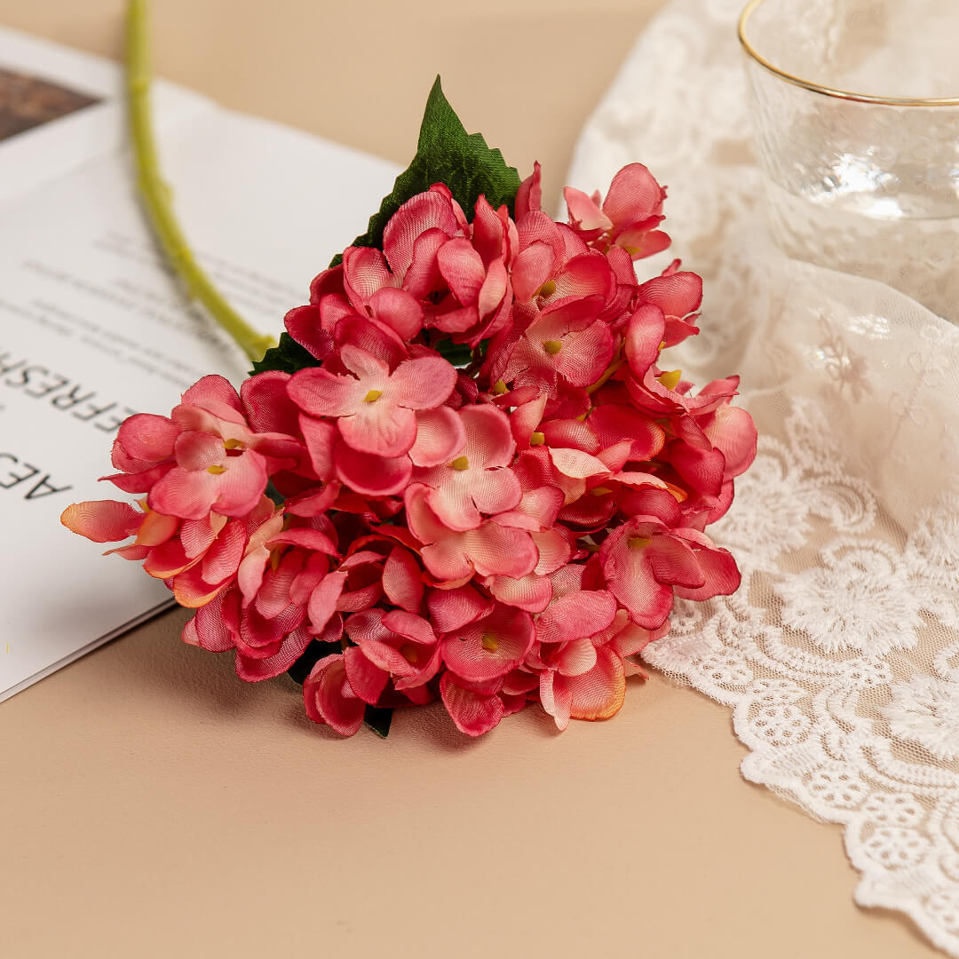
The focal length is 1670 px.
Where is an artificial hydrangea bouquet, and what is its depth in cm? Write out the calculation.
Position in the image: (451, 459)
Edge pixels: (187, 632), (700, 291)
Size in the image = sqrt((700 - 187)^2 + (632 - 291)^2) = 616 px
Real size ≈ 15.3 cm
Distance = focal length * real size / size in the image = 1670 * 15.3 / 616 = 41.5 cm
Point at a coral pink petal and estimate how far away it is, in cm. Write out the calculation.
Position in the image: (489, 645)
Edge pixels: (447, 666), (532, 622)
Size in the image = sqrt((532 - 447)^2 + (666 - 622)^2) = 96 px
Real size ≈ 2.4 cm
Distance = focal length * real size / size in the image = 1670 * 2.4 / 96 = 41.8 cm
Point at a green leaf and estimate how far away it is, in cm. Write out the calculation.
Position in the image: (424, 171)
Edge pixels: (287, 370), (479, 134)
Size in the image = sqrt((479 - 287)^2 + (370 - 134)^2) = 304 px
Real size ≈ 8.0 cm
Distance = focal length * real size / size in the image = 1670 * 8.0 / 304 = 43.9 cm
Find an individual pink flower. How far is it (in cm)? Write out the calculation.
Position in the image: (204, 451)
Edge pixels: (106, 478), (298, 439)
Size in the image = sqrt((298 - 106)^2 + (478 - 439)^2) = 196 px
Real size ≈ 4.7 cm
Distance = focal length * real size / size in the image = 1670 * 4.7 / 196 = 40.0 cm
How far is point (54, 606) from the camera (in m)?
0.479
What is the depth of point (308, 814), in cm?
41.9
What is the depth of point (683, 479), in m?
0.438
